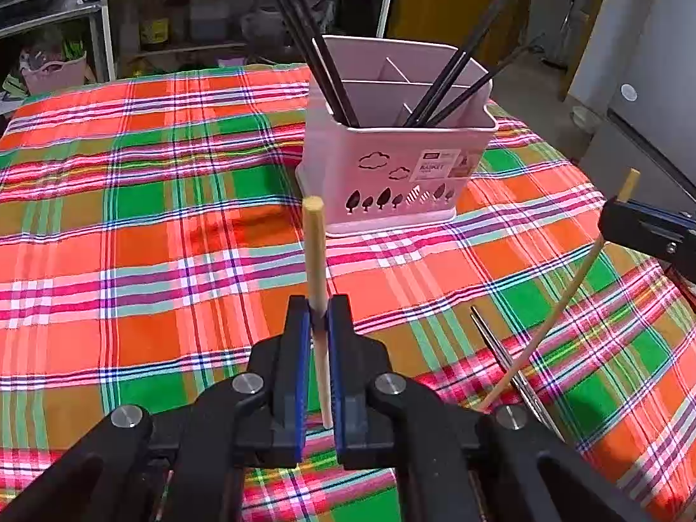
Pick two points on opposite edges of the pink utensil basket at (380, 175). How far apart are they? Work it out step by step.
Real size ≈ 17.2 cm
Opposite edges: (388, 229), (407, 41)
Size in pixels = √((407 - 388)² + (229 - 41)²) = 189 px
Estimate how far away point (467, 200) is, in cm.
39.1
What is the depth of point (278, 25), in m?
1.508
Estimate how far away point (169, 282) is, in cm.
27.4
